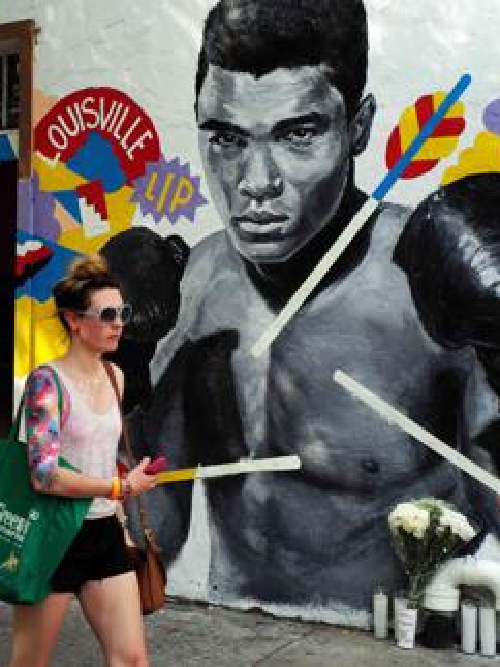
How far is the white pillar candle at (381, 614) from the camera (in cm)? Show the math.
Edge pixels: (381, 590), (381, 639)
True size ≈ 26.4 cm
Size in the image = 639 - 590 = 49 px
Focal length ≈ 930 px
Distance from the camera = focal length · true size / size in the image = 930 · 26.4 / 49 = 501.1 cm
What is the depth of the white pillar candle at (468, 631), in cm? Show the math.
Edge pixels: (468, 601), (468, 653)
True size ≈ 26.9 cm
Size in the image = 653 - 601 = 52 px
Distance from the camera = focal length · true size / size in the image = 930 · 26.9 / 52 = 481.1 cm
